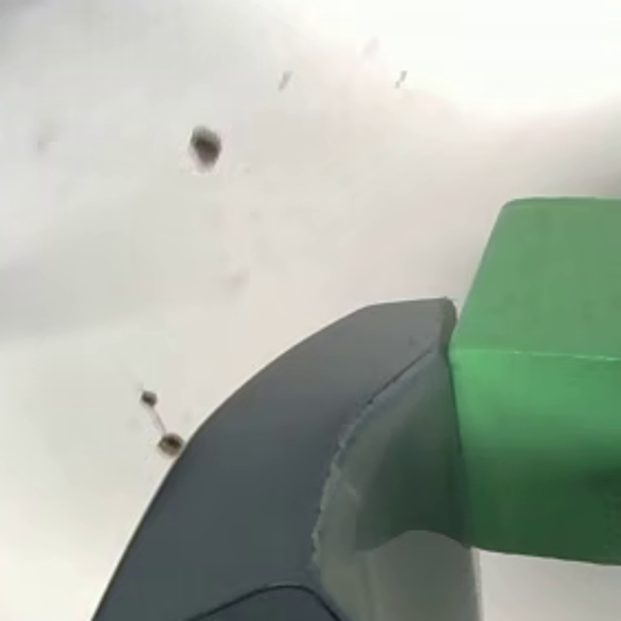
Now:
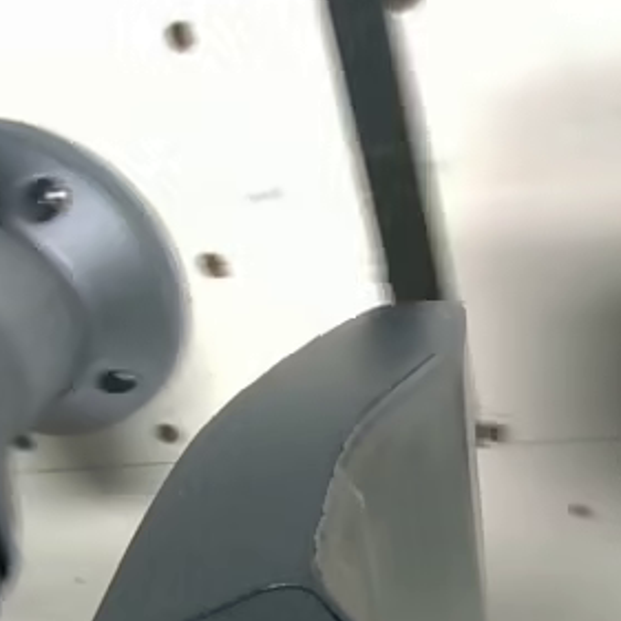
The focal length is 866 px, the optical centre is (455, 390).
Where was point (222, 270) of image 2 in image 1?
out of view
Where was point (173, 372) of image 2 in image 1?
out of view
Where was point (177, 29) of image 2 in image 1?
out of view
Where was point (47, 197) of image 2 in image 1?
out of view
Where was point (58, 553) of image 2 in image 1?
out of view
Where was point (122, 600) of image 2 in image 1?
on the gripper
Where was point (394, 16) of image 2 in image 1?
out of view
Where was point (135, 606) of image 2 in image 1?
on the gripper
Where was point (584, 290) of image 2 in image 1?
out of view
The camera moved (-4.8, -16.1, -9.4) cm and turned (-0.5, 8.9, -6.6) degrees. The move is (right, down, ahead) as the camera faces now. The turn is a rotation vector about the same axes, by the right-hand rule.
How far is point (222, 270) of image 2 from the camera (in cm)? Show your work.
Same point in image 1: out of view, so can't triangulate
Depth: about 26.8 cm
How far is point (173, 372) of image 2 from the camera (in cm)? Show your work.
Same point in image 1: out of view, so can't triangulate
Depth: about 28.9 cm
